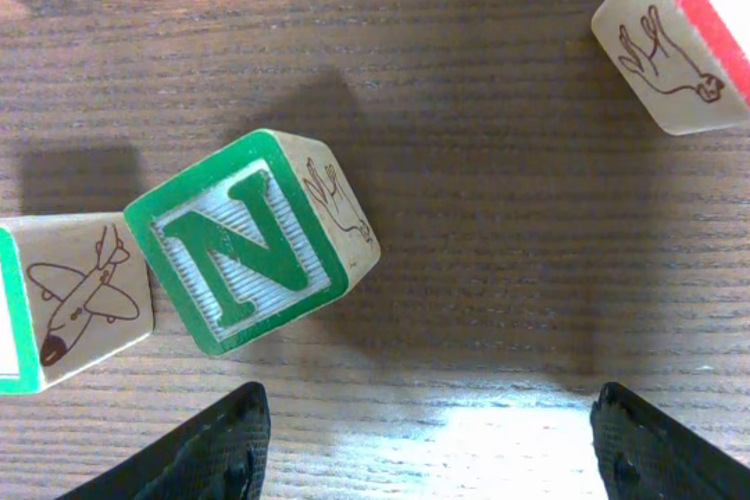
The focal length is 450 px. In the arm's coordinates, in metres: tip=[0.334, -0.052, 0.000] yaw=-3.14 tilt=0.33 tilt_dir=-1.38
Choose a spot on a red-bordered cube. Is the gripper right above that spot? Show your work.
Red-bordered cube: at (731, 56)
Where the gripper would land: (425, 387)
Offset right in the image: about 0.044 m
Offset up in the image: about 0.066 m
Image right, in the arm's axes = (cos(yaw), sin(yaw)) = (cos(-3.14), sin(-3.14)) = (-1.000, -0.002)
Image up, in the arm's axes = (-sin(yaw), cos(yaw)) = (0.002, -1.000)
Move = offset right * image right + offset up * image up = 0.044 * (-1.000, -0.002) + 0.066 * (0.002, -1.000) = (-0.044, -0.066) m
New position = tip + move = (0.334, -0.052) + (-0.044, -0.066) = (0.290, -0.118) m
Distance to move = sqrt((-0.044)^2 + (-0.066)^2) = 0.079 m
Lined up (within 0.02 m)? 0.079 >= 0.02, so no
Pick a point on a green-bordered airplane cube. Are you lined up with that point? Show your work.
Green-bordered airplane cube: at (63, 300)
Where the gripper would land: (425, 387)
Offset right in the image: about -0.066 m
Offset up in the image: about 0.026 m
Image right, in the arm's axes = (cos(yaw), sin(yaw)) = (cos(-3.14), sin(-3.14)) = (-1.000, -0.002)
Image up, in the arm's axes = (-sin(yaw), cos(yaw)) = (0.002, -1.000)
Move = offset right * image right + offset up * image up = -0.066 * (-1.000, -0.002) + 0.026 * (0.002, -1.000) = (0.066, -0.026) m
New position = tip + move = (0.334, -0.052) + (0.066, -0.026) = (0.400, -0.078) m
Distance to move = sqrt(0.066^2 + (-0.026)^2) = 0.071 m
Lined up (within 0.02 m)? 0.071 >= 0.02, so no
